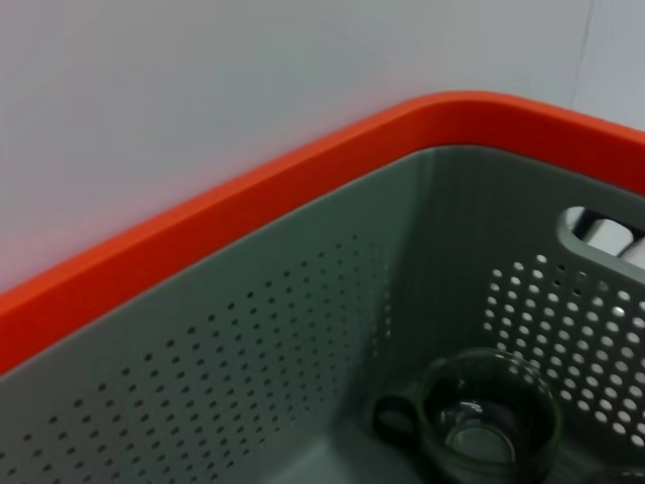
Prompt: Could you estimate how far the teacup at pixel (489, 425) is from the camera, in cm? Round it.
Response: around 36 centimetres

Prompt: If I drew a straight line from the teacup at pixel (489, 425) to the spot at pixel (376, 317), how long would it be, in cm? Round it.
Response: around 10 centimetres

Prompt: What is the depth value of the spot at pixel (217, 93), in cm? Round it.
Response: around 23 centimetres

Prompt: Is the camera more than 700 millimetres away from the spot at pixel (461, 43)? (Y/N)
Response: N

